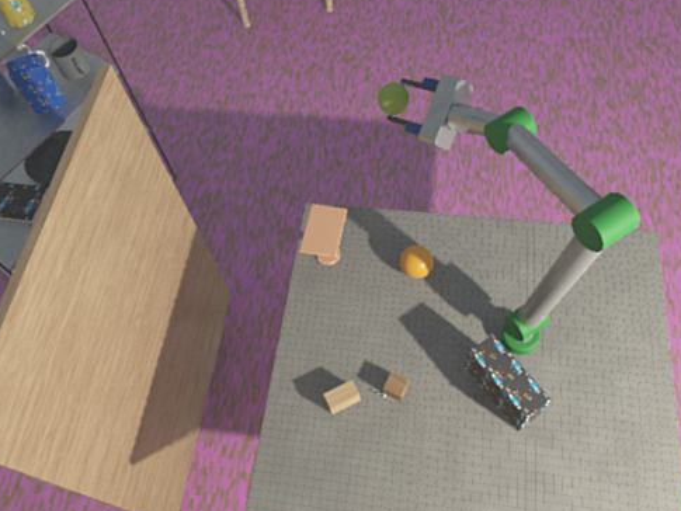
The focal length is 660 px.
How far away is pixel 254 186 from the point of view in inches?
98.49

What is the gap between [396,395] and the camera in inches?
54.32

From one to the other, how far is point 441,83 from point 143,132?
68.8cm

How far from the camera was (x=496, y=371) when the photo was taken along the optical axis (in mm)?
1317

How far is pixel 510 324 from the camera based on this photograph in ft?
4.47

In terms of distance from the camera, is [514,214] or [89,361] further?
[514,214]

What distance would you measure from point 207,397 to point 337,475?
89.0 centimetres

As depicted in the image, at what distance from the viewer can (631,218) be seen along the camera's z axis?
0.91m

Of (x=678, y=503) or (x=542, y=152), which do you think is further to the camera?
(x=678, y=503)

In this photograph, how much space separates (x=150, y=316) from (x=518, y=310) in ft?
2.88

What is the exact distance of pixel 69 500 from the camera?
202.1cm

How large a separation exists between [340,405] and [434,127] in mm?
596

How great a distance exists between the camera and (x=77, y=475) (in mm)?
1353

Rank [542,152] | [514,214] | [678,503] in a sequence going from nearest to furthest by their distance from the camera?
[542,152], [678,503], [514,214]

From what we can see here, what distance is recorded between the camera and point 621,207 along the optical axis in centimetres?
90.7

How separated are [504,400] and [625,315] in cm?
36.5

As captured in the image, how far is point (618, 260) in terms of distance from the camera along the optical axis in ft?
4.99

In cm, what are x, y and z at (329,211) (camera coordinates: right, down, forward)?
(-2.5, -10.1, 149.8)

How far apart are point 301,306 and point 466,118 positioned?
593 mm

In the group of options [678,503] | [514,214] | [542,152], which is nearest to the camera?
[542,152]

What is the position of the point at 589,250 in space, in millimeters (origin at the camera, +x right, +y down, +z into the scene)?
(365, -8, 971)

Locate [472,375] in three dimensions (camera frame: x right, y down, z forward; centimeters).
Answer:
(28.1, 25.5, 141.7)
